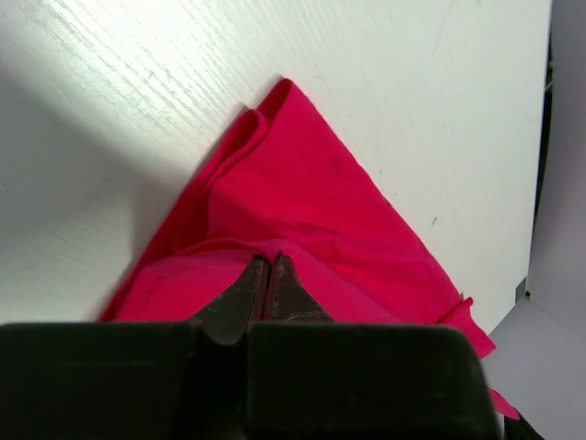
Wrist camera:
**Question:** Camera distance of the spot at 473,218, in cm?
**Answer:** about 42.4cm

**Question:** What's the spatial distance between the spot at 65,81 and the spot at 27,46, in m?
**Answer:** about 0.015m

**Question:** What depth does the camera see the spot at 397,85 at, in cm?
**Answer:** about 24.1cm

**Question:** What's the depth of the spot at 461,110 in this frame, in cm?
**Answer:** about 30.0cm

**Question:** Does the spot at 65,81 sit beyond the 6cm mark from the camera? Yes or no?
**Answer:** yes

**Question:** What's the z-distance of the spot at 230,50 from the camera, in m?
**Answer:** about 0.166m

